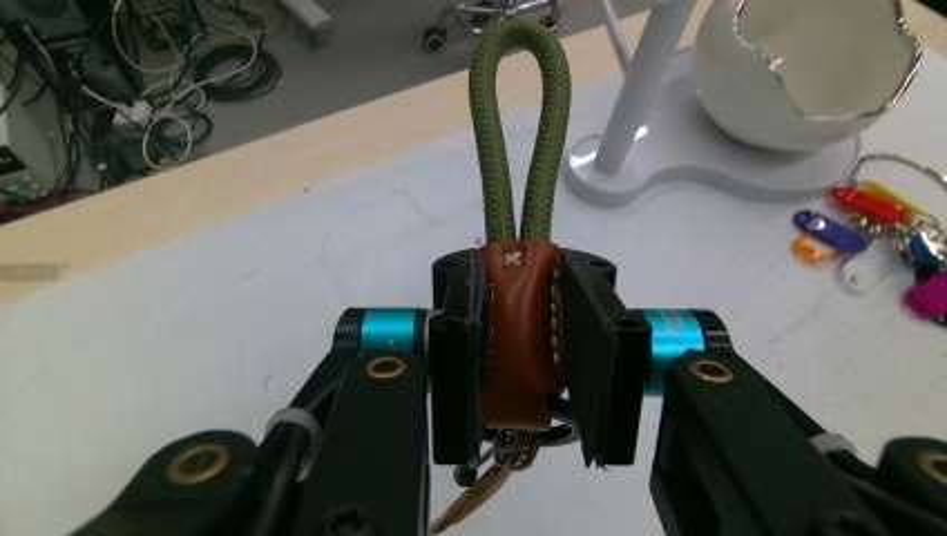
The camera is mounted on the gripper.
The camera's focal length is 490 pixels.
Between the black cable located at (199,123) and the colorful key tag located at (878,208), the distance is 1.366 m.
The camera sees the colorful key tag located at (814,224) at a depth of 0.341 m.
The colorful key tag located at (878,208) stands 0.016 m high.
